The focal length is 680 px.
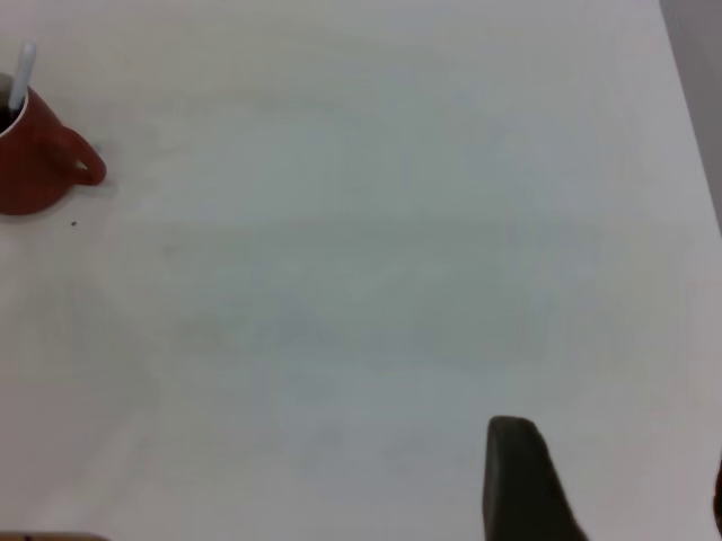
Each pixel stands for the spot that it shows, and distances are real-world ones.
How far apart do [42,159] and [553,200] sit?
1.196 feet

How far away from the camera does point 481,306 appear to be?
0.470 meters

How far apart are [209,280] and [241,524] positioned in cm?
16.7

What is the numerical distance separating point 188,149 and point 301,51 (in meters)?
0.135

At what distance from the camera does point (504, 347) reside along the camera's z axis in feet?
1.492

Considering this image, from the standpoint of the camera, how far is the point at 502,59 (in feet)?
1.899

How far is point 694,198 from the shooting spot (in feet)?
1.671

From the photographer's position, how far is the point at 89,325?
468mm

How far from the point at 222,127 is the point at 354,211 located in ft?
0.434

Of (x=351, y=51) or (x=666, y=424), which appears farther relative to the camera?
(x=351, y=51)

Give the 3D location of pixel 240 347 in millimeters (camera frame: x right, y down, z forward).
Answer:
(-76, 48, 458)

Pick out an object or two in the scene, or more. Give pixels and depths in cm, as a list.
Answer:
- cup [34,169]: 47.7 cm

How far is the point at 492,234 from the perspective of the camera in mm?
497

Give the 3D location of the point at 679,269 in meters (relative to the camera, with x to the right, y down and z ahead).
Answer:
(0.226, -0.004, 0.481)

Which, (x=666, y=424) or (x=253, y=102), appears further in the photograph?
(x=253, y=102)

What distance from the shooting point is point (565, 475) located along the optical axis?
1.362ft

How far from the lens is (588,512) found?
40.5cm
